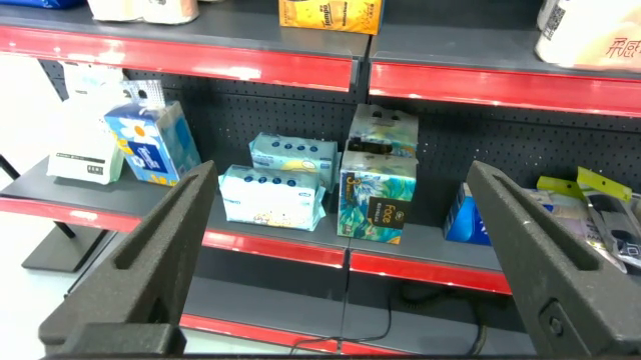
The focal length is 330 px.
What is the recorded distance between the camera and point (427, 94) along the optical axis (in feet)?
1.33

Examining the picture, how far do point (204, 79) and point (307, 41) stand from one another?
47.8cm

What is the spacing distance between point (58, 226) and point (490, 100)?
161.9 cm

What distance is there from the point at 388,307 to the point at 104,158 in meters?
0.87

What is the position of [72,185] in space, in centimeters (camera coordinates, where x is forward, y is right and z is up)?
(82.5, -62.8, -0.2)

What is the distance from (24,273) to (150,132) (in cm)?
109.2

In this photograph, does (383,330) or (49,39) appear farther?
(383,330)

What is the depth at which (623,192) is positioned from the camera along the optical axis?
0.75m

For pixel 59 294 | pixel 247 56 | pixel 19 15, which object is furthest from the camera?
pixel 59 294

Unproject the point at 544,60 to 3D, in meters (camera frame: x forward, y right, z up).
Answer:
(0.401, 0.277, 0.154)

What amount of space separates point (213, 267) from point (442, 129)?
797 mm

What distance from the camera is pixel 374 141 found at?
0.64m

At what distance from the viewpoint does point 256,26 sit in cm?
48.5

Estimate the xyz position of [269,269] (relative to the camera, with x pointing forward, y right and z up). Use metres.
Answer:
(1.049, -0.160, -0.273)

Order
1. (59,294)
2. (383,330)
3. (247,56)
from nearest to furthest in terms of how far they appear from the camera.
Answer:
(247,56) → (383,330) → (59,294)

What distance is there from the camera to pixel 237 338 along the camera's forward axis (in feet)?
3.23

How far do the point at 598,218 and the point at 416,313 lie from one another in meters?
0.52

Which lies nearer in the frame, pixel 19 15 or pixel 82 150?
pixel 19 15

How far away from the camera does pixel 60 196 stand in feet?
2.60

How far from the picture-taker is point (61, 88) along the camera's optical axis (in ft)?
2.94

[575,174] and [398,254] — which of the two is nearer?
[398,254]

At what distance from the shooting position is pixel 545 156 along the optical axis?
31.20 inches

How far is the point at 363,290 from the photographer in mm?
1004
